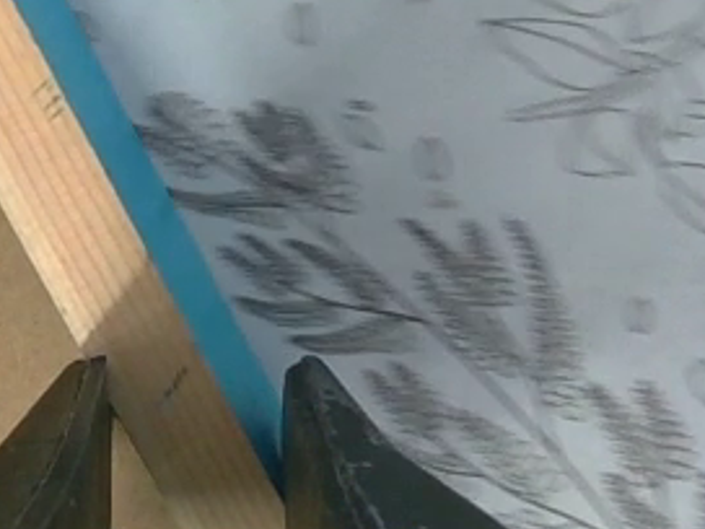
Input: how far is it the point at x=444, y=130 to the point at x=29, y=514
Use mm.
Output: The estimated distance from the point at x=29, y=514 to the point at x=444, y=130 is 82 mm.
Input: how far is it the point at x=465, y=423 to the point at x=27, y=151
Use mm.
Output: The estimated distance from the point at x=27, y=151 to the point at x=465, y=423 is 71 mm.
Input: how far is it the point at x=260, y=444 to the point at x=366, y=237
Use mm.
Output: The estimated distance from the point at x=366, y=237 to the point at x=260, y=444 is 32 mm.
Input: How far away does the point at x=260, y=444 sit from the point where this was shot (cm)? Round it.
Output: The camera sees the point at x=260, y=444 at a depth of 15 cm.
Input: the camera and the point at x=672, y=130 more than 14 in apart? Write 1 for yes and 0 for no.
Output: 0
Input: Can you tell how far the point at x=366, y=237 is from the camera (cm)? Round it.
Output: The range from the camera to the point at x=366, y=237 is 15 cm.
